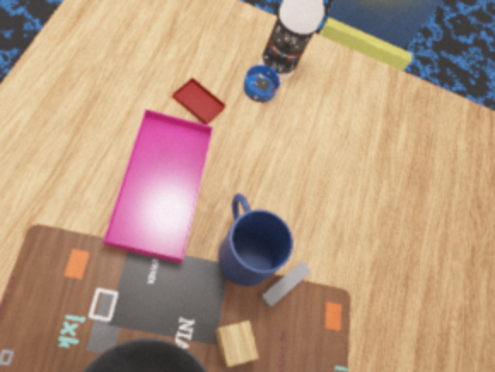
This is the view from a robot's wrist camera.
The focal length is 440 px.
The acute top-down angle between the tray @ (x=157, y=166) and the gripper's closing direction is 81°.
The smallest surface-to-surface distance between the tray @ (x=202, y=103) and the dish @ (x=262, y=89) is 5 centimeters.
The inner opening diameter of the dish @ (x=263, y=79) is 6 centimeters.
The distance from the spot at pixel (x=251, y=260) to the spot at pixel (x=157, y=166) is 19 centimeters.
